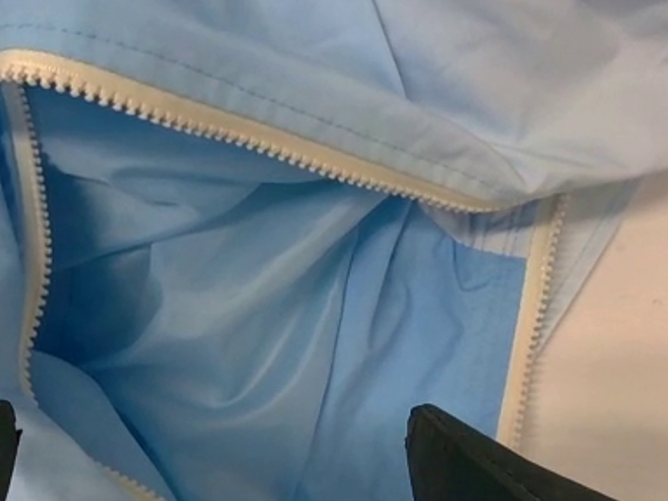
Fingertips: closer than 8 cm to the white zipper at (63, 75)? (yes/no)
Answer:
No
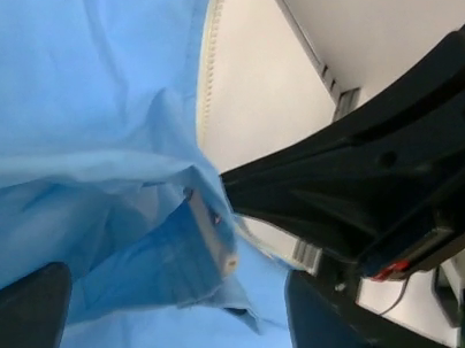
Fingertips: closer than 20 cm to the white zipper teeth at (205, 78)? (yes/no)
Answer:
Yes
